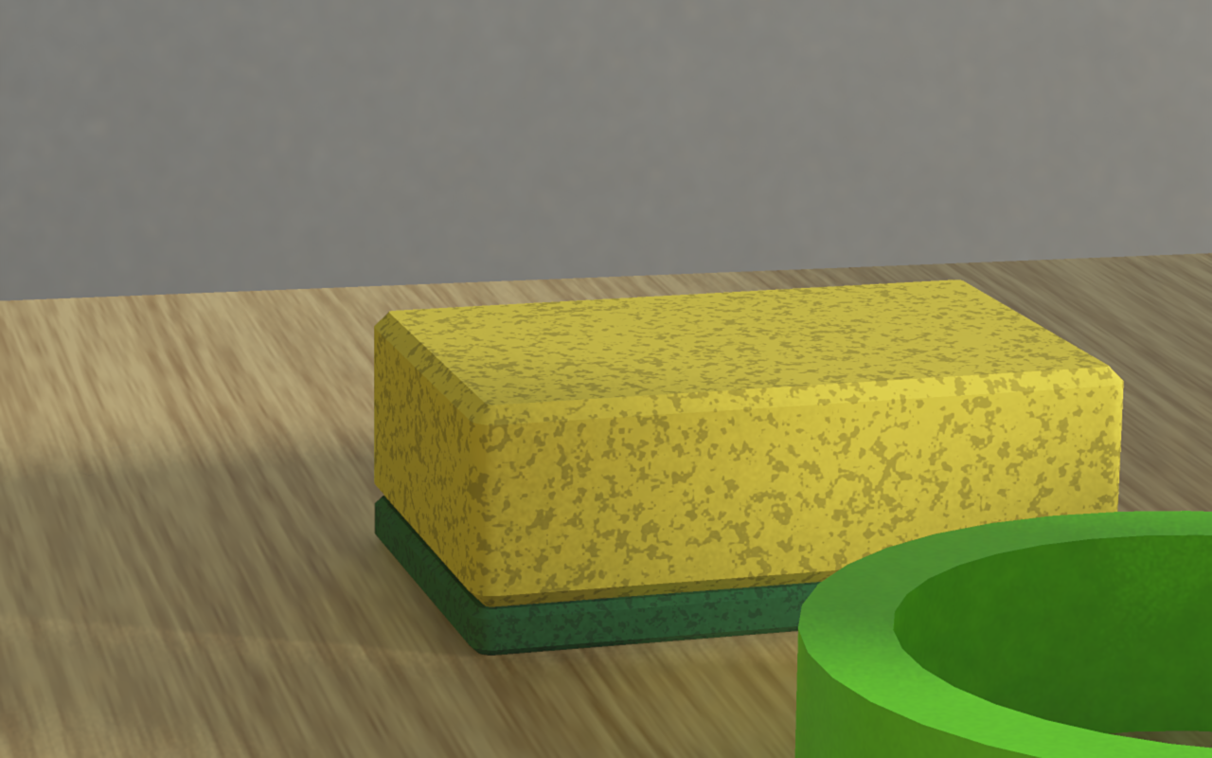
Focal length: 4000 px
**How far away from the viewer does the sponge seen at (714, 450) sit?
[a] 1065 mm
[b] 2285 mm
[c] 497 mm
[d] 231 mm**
c

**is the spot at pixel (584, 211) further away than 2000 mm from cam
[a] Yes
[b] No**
a

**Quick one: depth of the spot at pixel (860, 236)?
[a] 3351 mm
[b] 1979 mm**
a

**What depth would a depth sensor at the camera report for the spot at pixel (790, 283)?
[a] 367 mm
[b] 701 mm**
b

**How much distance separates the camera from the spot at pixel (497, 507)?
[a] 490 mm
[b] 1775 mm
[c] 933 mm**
a

